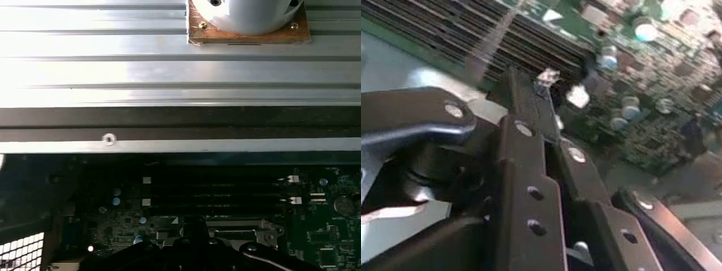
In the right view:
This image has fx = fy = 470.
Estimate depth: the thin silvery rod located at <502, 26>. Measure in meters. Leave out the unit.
0.209
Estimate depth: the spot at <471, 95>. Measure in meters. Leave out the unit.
0.235
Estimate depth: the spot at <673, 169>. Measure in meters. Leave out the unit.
0.263
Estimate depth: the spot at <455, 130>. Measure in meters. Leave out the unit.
0.106
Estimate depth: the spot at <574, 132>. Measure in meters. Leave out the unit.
0.254
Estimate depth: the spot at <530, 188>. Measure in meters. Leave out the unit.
0.094
